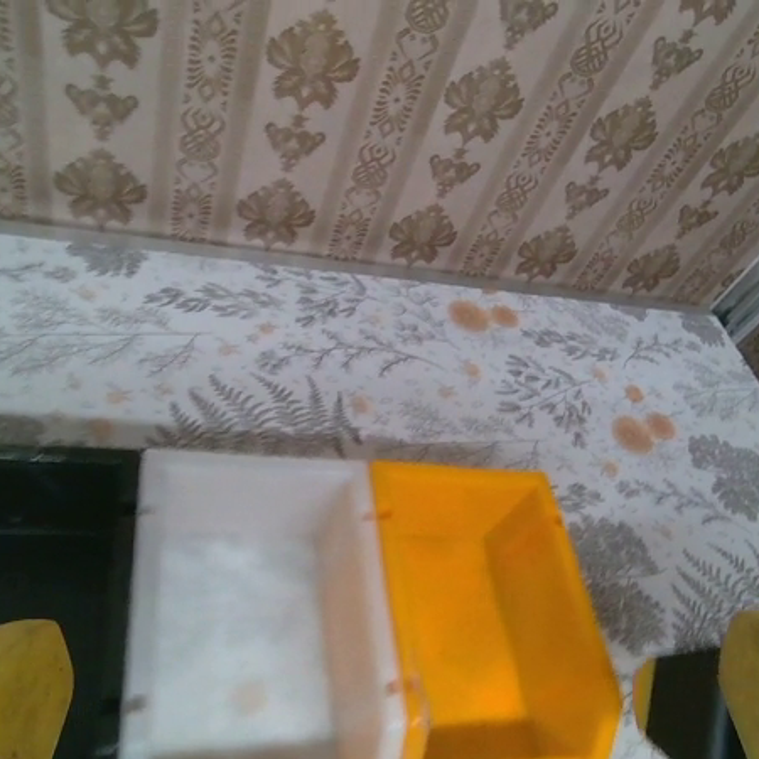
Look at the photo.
the white bin near [250, 478] left or right of hand ... Left
fingertips to the white bin near [250, 478] along approach axis ... 227 mm
